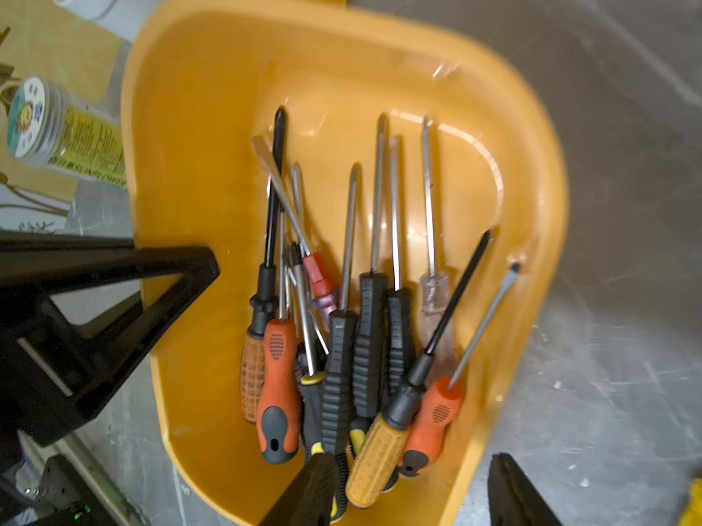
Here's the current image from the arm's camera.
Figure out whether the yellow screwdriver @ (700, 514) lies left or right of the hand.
Right
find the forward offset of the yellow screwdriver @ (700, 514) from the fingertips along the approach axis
Around 1.3 inches
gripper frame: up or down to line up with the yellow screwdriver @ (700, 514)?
Down
